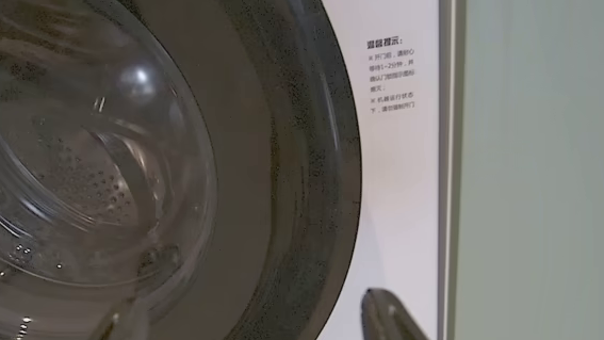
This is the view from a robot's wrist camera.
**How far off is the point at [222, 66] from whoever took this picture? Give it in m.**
About 0.315 meters.

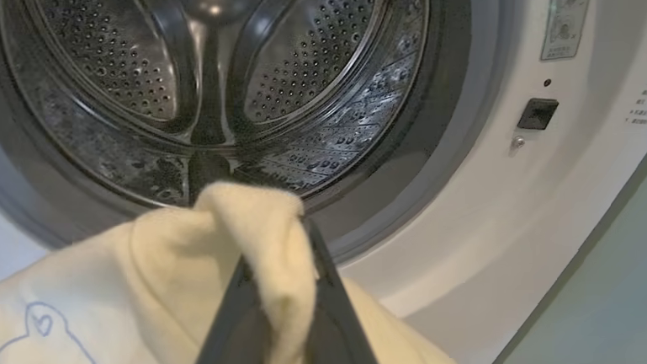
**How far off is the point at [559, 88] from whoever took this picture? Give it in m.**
About 0.272 meters.

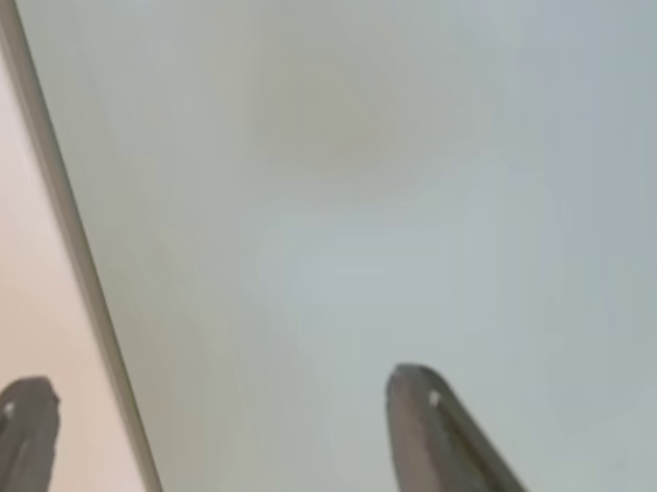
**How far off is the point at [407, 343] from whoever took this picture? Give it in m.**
About 0.493 meters.

